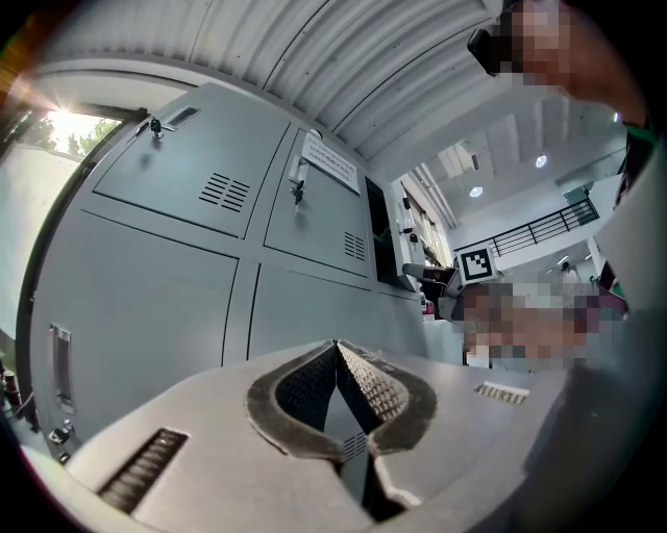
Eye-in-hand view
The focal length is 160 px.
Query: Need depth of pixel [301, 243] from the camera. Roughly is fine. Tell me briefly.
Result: 28 centimeters, roughly.
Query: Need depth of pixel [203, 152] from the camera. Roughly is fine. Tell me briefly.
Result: 19 centimeters, roughly.
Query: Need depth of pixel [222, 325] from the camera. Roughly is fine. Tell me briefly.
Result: 17 centimeters, roughly.
